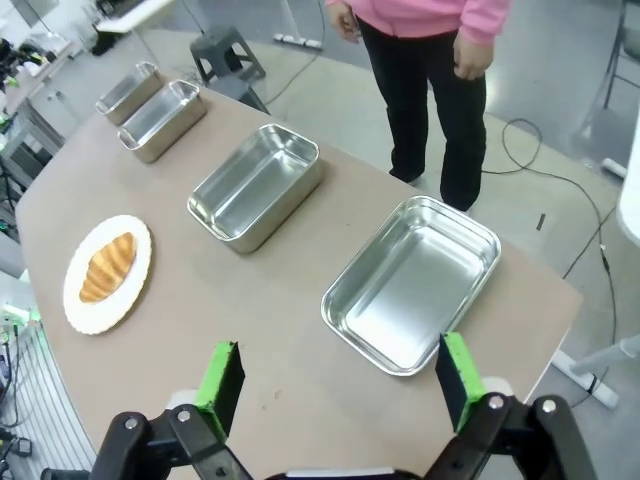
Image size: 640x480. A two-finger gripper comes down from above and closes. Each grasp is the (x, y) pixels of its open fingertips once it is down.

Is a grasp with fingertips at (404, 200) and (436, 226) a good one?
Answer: No

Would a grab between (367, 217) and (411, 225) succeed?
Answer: No

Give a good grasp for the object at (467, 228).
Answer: [[464, 284], [490, 304]]

